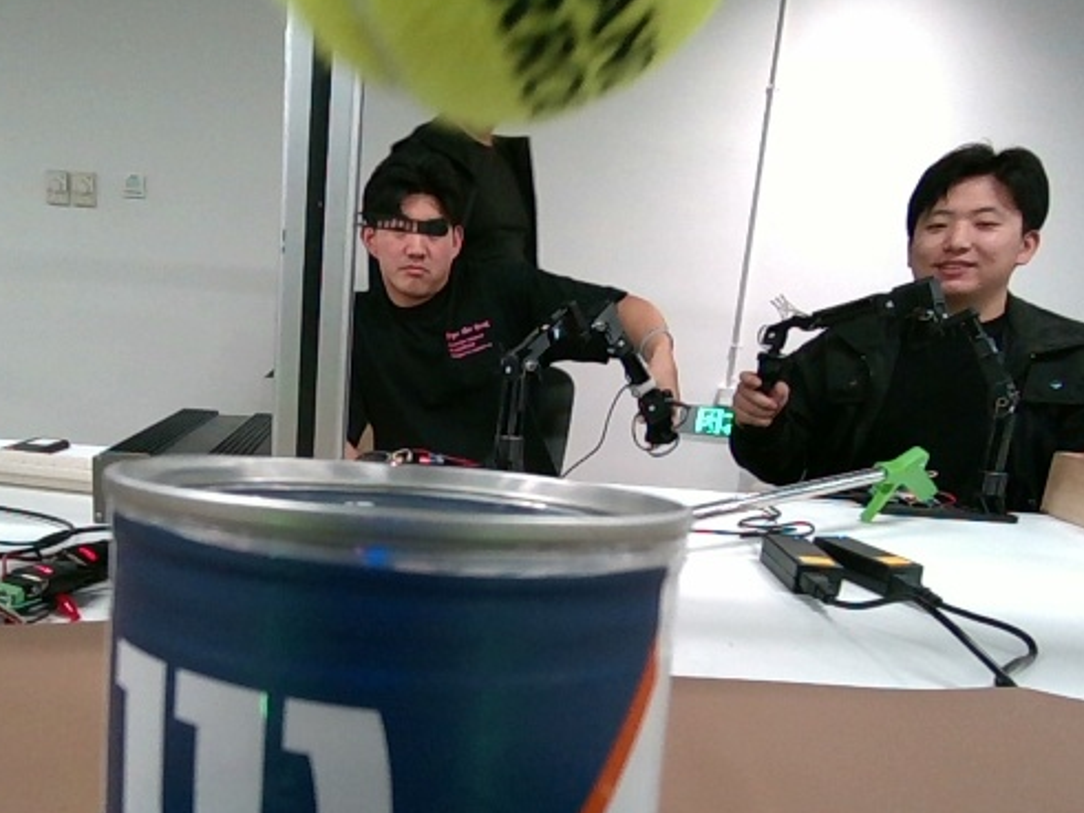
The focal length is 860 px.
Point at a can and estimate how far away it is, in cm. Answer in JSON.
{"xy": [387, 738], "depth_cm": 8.3}
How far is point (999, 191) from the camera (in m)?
1.281
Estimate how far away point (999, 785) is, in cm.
46.3
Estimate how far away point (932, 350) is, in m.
1.314
